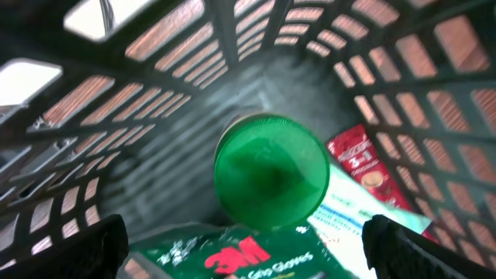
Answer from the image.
The red sachet at pixel [360, 158], left or right of the fingertips, and how much? 98 mm to the right to line up with the red sachet at pixel [360, 158].
